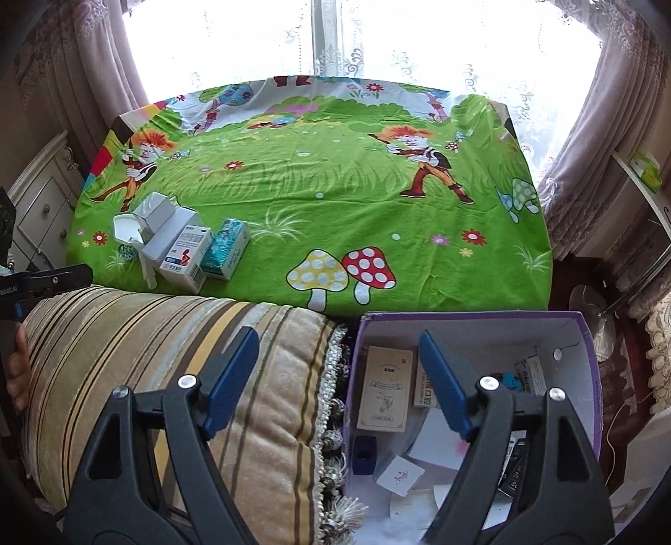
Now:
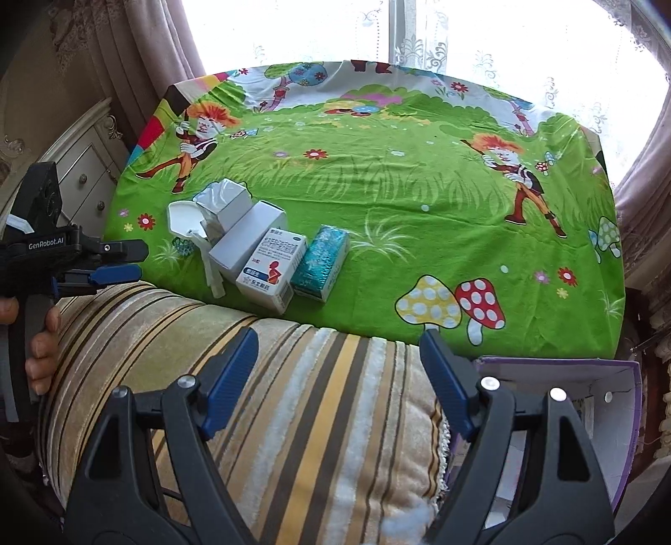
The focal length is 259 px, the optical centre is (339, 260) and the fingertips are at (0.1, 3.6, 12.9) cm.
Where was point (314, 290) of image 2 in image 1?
[217, 269]
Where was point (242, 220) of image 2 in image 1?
[166, 223]
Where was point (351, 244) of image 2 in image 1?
[252, 232]
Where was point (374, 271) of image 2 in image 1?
[269, 252]
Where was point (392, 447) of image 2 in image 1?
[255, 379]
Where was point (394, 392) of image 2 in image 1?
[265, 336]
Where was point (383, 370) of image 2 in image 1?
[259, 321]
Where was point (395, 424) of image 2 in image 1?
[261, 361]
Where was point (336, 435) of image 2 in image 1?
[206, 376]
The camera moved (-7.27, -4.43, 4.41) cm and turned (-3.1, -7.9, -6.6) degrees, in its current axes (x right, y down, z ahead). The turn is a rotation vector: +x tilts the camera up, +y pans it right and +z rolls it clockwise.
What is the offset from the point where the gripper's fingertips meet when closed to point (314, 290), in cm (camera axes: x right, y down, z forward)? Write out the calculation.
In image 1: (217, 269)
Lens distortion: too large to triangulate
Depth: about 22.4 cm
Right of the camera = (x - centre x) * depth / focal length = (314 - 339) * 22.4 / 259 = -2.2 cm
Down from the camera = (y - centre y) * depth / focal length = (290 - 260) * 22.4 / 259 = 2.6 cm
From the fingertips = (right, down, depth) - fingertips = (-2.2, 2.6, 22.4) - (0.1, 3.6, 12.9) = (-2.3, -1.0, 9.5) cm
Between the fingers? no
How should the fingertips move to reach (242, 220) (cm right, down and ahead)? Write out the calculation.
In image 1: (166, 223)
Lens distortion: too large to triangulate
Depth: about 25.1 cm
Right of the camera: about -10.0 cm
Down from the camera: about -4.1 cm
From the fingertips = (right, down, depth) - fingertips = (-10.0, -4.1, 25.1) - (0.1, 3.6, 12.9) = (-10.1, -7.7, 12.2) cm
Between the fingers? no
